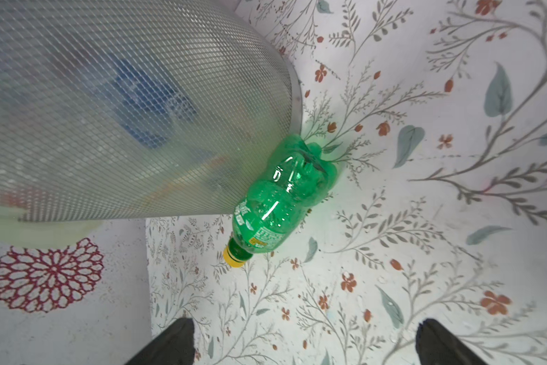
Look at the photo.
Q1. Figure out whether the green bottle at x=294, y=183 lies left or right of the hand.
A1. From what I can see, left.

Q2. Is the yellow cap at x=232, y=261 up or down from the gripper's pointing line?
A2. The gripper should go down.

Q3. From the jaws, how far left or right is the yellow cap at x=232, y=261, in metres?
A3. I'd say 0.089 m left.

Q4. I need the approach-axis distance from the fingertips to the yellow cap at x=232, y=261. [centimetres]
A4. 15.0 cm.

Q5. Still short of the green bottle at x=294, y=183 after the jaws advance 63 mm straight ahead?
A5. yep

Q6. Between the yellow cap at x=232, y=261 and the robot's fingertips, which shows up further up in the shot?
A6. The yellow cap at x=232, y=261 is further up in the shot.

